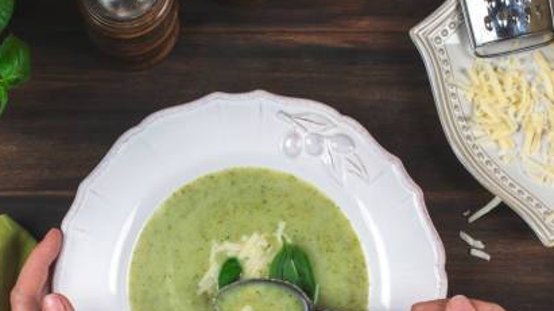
The camera depth at the basil leaf garnish at (294, 269) is seven hundred thirty-eight millimetres.
A straight line from the white ceramic plate at (186, 162) to the basil leaf garnish at (294, 269) would be one hundred millimetres long.
In this image, the depth of point (247, 31) is roughly seven hundred sixty-four millimetres.
The white ceramic plate at (186, 162) has a depth from the camera of seven hundred forty-nine millimetres.
Measured from the camera, point (120, 26) is seven hundred four millimetres away.
